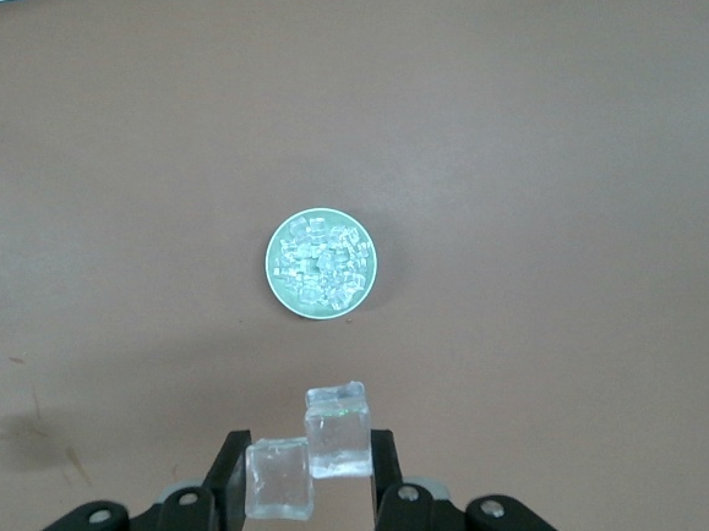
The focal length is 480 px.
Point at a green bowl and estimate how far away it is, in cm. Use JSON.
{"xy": [320, 311], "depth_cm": 59.7}
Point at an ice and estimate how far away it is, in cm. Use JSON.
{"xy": [279, 485], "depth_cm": 15.6}
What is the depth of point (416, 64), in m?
0.608
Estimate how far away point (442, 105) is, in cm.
61.2
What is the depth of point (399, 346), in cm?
63.7
